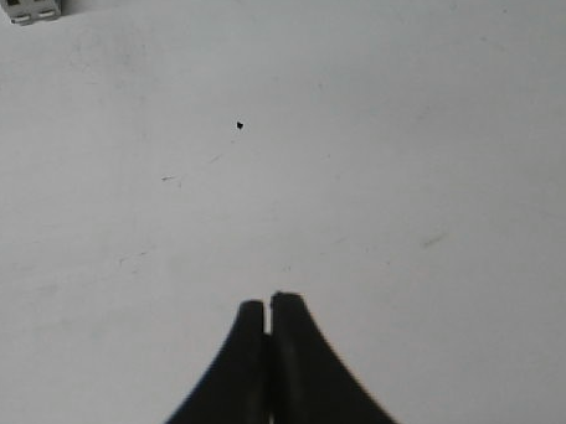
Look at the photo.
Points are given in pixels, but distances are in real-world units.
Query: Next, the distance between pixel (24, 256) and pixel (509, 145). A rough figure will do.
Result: 29 cm.
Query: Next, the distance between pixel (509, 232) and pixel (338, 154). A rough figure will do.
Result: 11 cm.
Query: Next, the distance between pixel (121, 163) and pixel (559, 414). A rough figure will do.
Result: 28 cm.
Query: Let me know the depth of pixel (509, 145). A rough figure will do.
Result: 38 cm.
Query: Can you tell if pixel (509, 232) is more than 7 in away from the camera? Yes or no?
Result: Yes.
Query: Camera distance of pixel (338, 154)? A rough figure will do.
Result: 38 cm.
